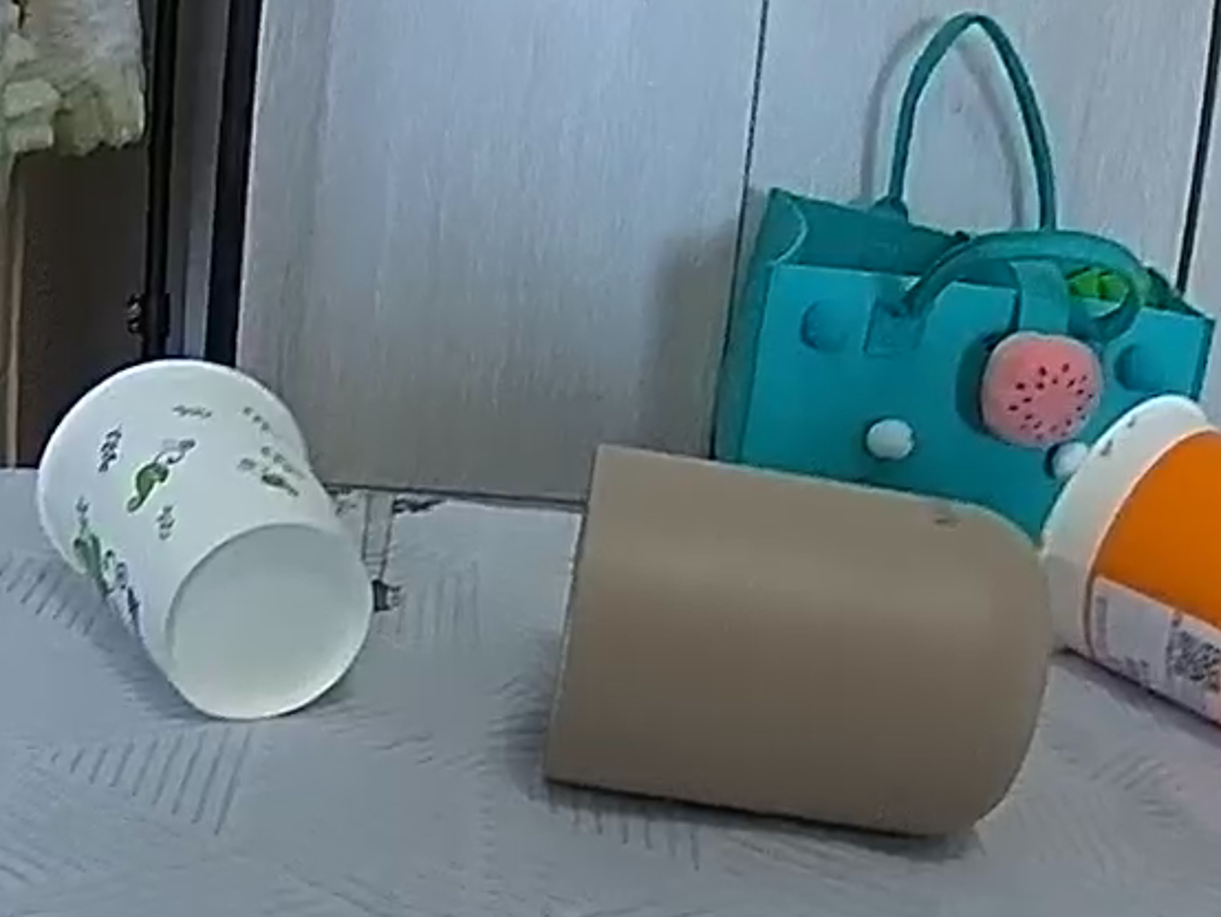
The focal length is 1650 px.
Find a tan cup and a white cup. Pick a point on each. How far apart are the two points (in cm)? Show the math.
Tan cup: pixel (790, 646), depth ≈ 33.2 cm
White cup: pixel (177, 488), depth ≈ 38.2 cm
Difference across the image ≈ 13.7 cm
Depth difference = 38.2 − 33.2 = 5.0 cm
Total distance = √(difference across the image² + depth difference²) = √(13.7² + 5.0²) = 14.6 cm
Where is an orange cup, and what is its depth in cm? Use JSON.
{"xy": [1206, 578], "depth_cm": 41.4}
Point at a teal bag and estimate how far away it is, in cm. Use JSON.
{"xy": [900, 358], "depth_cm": 93.6}
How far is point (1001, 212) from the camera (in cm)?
109.4
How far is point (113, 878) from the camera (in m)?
0.31
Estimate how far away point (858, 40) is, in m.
1.07
